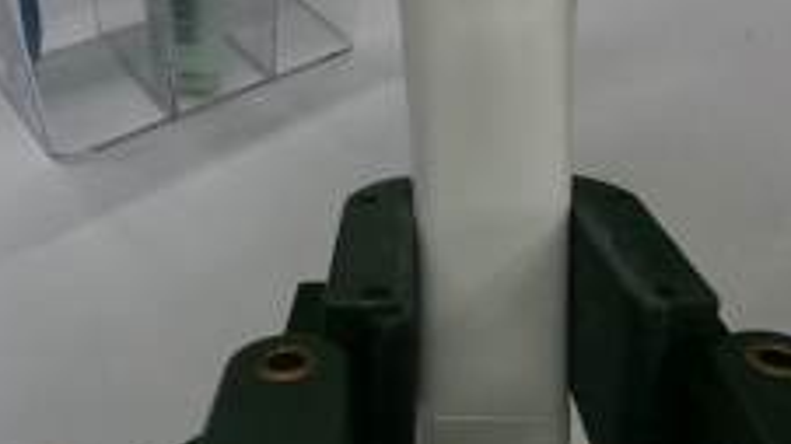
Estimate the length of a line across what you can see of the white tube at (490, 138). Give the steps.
Real span ~ 1.8 cm
Edges: (411, 138), (568, 138)
Span in the image = 568 - 411 = 157 px
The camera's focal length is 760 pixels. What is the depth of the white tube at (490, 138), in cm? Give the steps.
Distance from the camera = focal length * real span / span in the image = 760 * 1.8 / 157 = 8.7 cm
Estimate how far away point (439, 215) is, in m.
0.085
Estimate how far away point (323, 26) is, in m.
0.293
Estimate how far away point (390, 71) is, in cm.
31.1
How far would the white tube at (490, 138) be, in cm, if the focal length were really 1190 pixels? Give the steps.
Distance from the camera = focal length * real span / span in the image = 1190 * 1.8 / 157 = 13.6 cm
